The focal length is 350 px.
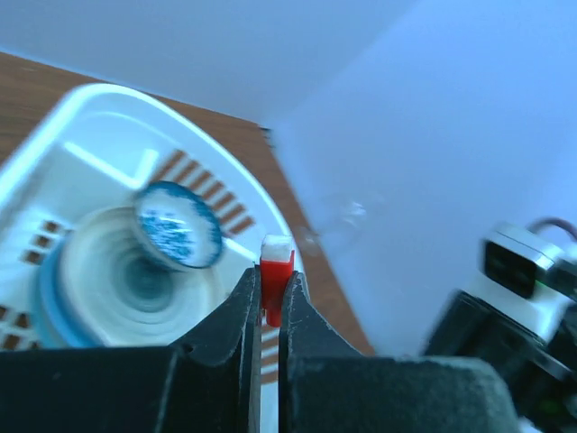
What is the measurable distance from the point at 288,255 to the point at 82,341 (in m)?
0.255

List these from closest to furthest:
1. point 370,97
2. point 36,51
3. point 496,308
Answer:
point 496,308
point 36,51
point 370,97

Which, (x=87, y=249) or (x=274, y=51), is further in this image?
(x=274, y=51)

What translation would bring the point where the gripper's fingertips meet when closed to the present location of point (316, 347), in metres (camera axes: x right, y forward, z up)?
(0.013, -0.075, -0.002)

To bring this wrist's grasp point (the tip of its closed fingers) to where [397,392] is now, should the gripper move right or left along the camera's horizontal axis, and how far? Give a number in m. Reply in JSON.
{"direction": "right", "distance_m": 0.018}

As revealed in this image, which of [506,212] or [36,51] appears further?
[506,212]

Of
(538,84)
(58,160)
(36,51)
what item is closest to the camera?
(58,160)

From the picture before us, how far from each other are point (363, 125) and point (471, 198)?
12.27 inches

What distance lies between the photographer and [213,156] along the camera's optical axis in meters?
0.462

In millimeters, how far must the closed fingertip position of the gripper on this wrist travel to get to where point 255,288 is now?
28

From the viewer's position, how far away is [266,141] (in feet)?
3.136

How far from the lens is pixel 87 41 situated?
0.528 meters

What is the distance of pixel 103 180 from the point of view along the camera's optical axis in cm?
38.5

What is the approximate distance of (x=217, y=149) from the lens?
0.458 meters

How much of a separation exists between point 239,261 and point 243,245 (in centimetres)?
2.5

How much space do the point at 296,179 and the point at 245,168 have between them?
0.208m

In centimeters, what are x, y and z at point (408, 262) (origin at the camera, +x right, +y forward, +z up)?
(27.6, 84.4, -10.5)

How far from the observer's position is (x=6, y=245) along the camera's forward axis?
35.4 centimetres

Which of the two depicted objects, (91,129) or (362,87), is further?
(362,87)

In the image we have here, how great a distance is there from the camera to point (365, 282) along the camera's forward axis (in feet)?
2.969

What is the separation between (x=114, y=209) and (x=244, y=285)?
33.1 cm

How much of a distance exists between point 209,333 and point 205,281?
1.285 feet

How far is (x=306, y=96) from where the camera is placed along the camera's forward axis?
0.960 meters

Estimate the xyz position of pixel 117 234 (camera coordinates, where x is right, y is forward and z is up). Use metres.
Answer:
(-0.199, 0.394, -0.018)

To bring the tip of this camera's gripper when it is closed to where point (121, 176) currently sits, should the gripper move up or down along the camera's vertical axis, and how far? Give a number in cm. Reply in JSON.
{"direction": "up", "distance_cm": 7.2}

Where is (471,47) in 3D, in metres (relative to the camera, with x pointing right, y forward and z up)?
(0.384, 0.751, 0.371)

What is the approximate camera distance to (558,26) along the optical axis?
0.670 metres
